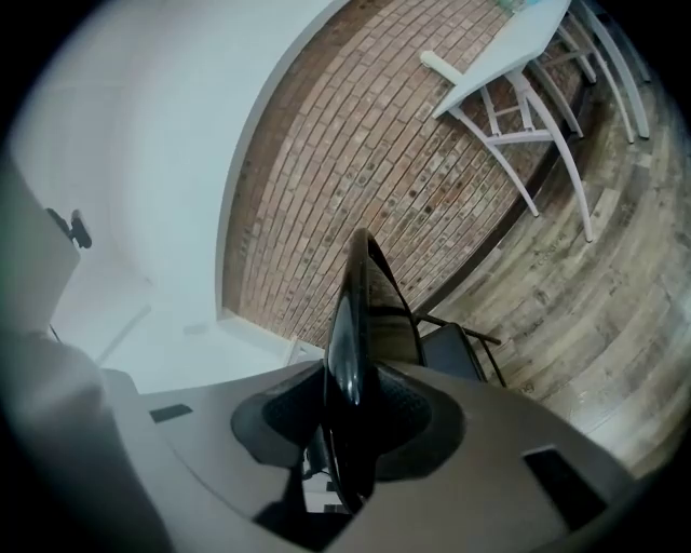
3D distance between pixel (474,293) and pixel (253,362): 160.6 cm
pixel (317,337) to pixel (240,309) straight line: 70.7 cm
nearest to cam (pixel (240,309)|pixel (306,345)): pixel (306,345)
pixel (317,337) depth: 129.4 cm
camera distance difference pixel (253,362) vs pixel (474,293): 34.9 cm
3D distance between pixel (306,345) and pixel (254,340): 56.4 cm
